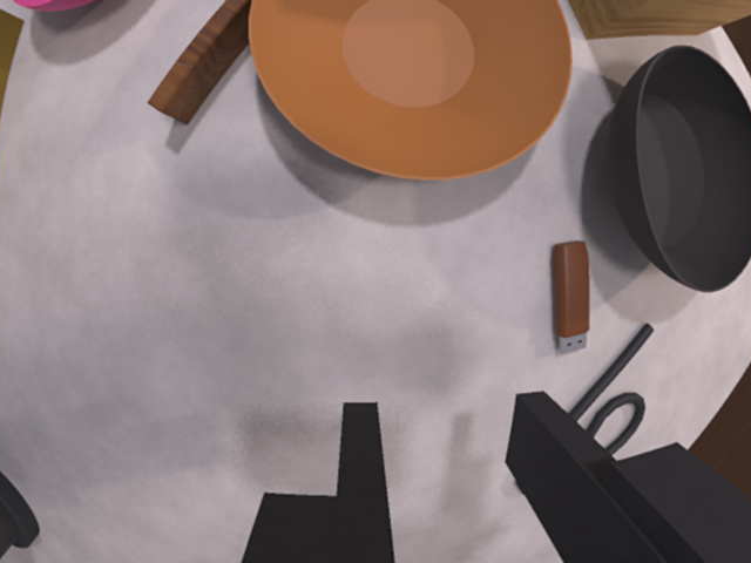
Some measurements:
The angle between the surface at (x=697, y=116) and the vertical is 33 deg.
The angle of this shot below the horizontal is 78 deg.
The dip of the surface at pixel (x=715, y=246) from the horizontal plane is 66 deg.
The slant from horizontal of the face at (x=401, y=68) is 0 deg.
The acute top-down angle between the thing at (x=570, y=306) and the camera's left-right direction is 81 deg.
